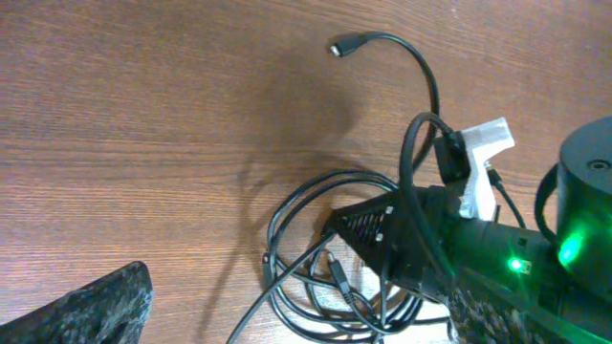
How far apart, point to point, are the surface at [497, 49] and the surface at [259, 61]?
13.1 in.

In three-dimensional space, how far apart are the surface at [537, 298] and the surface at [482, 172]?
3.4 in.

How much distance separates the camera from the surface at [537, 298]?
6.3 in.

Of the surface at [51, 109] and the surface at [465, 24], which has the smaller depth?
The surface at [51, 109].

Which one is more distant from the lens: the surface at [482, 172] or the surface at [306, 81]?
The surface at [306, 81].

Camera-to-surface at [259, 61] range?
11.5 in.

How far does the camera sit from the surface at [497, 49]?
16.3 in.

